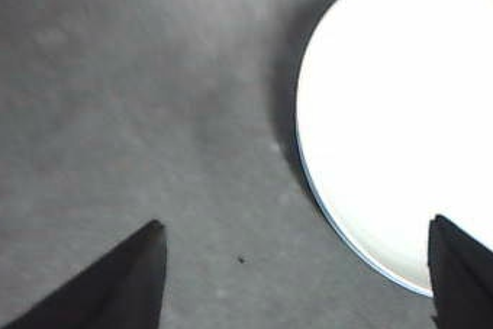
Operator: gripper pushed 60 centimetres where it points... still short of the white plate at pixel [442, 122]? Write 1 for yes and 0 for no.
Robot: 0
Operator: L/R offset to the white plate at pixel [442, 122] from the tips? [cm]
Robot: 9.4 centimetres to the right
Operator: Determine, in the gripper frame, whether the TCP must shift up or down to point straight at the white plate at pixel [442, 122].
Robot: down
